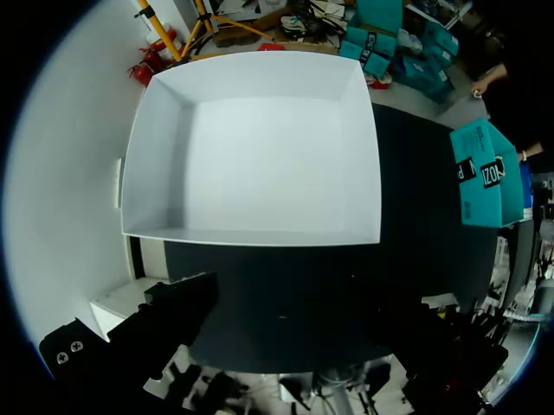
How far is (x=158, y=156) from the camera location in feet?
0.990

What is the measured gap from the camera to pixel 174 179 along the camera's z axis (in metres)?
0.348

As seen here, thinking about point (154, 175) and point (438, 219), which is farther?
point (438, 219)

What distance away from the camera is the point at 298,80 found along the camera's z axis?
0.286m

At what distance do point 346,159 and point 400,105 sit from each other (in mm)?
1206

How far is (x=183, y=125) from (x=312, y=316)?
0.521m

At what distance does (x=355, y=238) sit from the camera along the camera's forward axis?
250mm

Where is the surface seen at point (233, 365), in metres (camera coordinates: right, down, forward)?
(-0.131, 0.411, 0.352)

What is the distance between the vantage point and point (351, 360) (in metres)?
0.348

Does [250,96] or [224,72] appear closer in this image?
[224,72]

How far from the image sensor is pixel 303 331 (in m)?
0.350

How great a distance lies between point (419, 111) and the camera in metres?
0.964

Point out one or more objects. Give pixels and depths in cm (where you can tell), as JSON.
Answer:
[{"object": "white box", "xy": [260, 146], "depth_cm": 34.5}, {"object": "teal shoebox", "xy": [486, 173]}]

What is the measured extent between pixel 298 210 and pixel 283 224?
0.125 feet

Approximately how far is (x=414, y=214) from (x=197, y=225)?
1.577ft

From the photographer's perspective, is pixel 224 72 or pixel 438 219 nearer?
pixel 224 72

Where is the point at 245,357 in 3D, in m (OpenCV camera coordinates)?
(-0.093, 0.368, 0.352)

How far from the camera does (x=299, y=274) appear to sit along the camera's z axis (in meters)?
0.349
